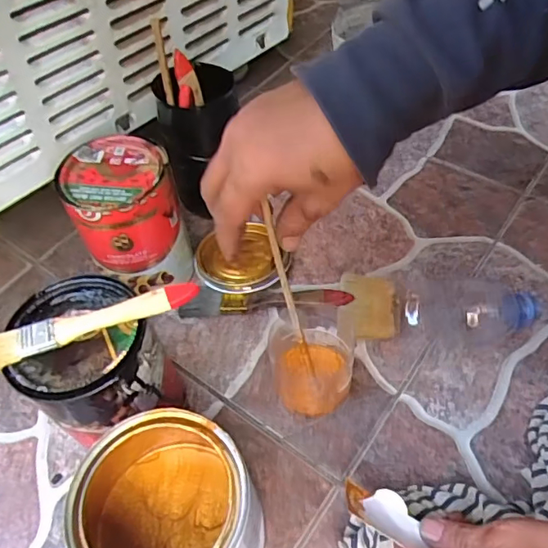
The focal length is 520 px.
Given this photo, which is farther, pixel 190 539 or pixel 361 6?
pixel 361 6

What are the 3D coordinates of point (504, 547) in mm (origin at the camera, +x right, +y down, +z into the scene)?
(126, 150, 282)

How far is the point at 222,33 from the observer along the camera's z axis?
0.616 metres

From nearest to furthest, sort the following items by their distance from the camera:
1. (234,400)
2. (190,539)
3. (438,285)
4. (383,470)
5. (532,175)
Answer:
(190,539) < (383,470) < (234,400) < (438,285) < (532,175)

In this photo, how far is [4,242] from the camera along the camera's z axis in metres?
0.615

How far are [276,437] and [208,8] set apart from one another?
0.464m

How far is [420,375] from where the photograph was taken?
47.3cm

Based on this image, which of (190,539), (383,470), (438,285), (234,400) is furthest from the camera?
(438,285)

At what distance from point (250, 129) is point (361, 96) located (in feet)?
0.202

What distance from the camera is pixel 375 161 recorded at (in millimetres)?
270

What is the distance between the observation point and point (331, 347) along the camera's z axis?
0.459 metres

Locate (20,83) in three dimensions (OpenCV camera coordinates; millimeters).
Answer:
(-220, -166, 447)

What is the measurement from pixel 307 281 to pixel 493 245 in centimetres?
20.7

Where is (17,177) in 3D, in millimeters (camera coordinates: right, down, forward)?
(-244, -92, 491)

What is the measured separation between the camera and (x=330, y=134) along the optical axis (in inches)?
10.15

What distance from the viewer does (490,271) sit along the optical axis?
21.22 inches

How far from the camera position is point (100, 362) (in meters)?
0.352

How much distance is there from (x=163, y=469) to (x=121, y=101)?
14.66 inches

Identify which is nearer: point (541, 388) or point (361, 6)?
point (541, 388)

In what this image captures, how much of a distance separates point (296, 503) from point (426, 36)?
34.6 cm

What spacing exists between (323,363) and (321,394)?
0.033 meters

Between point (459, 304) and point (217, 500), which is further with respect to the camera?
point (459, 304)

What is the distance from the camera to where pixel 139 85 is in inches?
21.66
